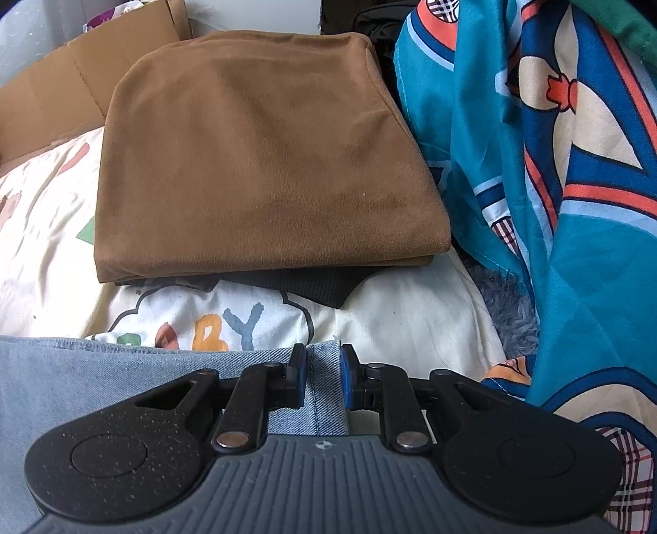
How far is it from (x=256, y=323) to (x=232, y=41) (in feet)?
0.958

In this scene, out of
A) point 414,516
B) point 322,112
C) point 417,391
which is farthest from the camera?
point 322,112

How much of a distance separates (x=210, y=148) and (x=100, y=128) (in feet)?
1.377

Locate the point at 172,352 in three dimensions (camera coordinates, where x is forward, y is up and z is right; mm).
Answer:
(150, -41, -89)

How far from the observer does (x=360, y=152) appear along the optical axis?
0.688ft

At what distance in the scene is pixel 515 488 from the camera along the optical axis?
1.45 inches

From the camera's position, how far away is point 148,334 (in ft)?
0.628

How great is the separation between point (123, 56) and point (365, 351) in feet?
1.821

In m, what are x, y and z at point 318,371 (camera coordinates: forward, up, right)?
(0.141, -0.044, -0.006)

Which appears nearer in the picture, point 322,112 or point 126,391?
point 126,391

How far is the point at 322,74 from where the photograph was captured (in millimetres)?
247

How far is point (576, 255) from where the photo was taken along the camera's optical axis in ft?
0.387

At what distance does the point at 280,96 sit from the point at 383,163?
0.106 metres

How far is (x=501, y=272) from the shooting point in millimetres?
236

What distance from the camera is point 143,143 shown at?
0.190m

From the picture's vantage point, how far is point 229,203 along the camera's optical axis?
0.188 m

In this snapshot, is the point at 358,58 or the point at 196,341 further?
the point at 358,58

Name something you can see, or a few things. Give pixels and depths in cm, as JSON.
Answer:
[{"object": "folded brown garment", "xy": [263, 156], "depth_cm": 19.4}, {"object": "teal patterned cloth", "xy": [554, 185], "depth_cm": 14.6}, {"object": "jeans", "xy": [82, 370], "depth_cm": 13.6}]
